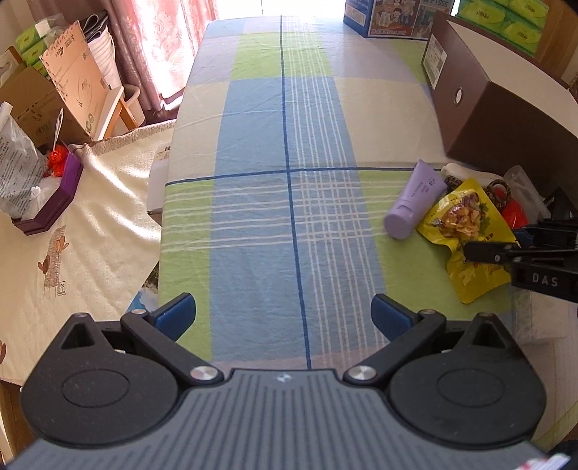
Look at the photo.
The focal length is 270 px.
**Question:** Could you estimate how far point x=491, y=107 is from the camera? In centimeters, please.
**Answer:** 19.1 centimeters

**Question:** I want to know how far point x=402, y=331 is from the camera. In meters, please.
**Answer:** 0.096 meters

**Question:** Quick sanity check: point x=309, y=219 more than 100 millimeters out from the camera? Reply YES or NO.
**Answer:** YES

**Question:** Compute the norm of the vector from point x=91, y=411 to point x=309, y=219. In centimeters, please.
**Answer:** 22.3 centimeters

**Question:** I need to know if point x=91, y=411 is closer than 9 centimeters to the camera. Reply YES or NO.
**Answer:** YES

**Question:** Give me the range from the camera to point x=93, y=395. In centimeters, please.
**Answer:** 4.2 centimeters

